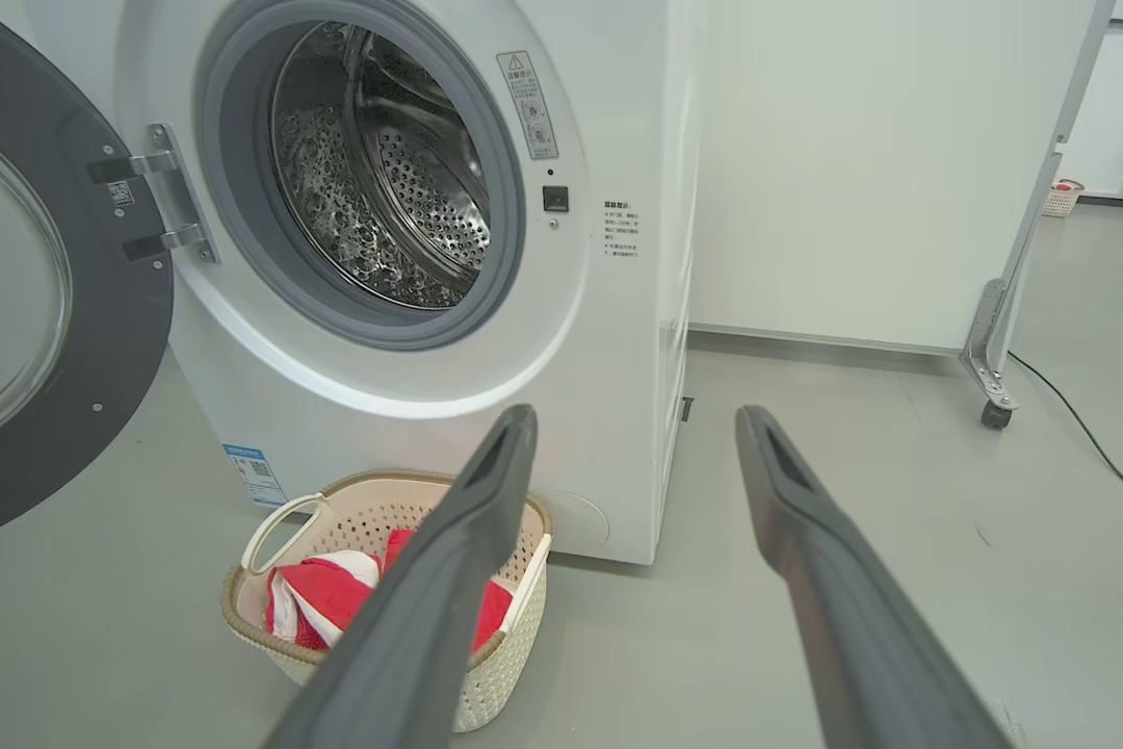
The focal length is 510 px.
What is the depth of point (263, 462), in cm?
64.6
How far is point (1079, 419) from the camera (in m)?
0.901
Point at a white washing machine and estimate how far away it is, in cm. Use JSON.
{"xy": [355, 190], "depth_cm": 77.9}
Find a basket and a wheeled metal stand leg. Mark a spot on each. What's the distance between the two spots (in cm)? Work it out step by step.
Basket: pixel (383, 500), depth ≈ 59.9 cm
Wheeled metal stand leg: pixel (974, 357), depth ≈ 97.7 cm
Gap across the image ≈ 100.4 cm
Depth gap = 97.7 - 59.9 = 37.8 cm
Straight-line distance = √(gap across the image² + depth gap²) = √(100.4² + 37.8²) = 107.3 cm
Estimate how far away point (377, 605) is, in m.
0.066
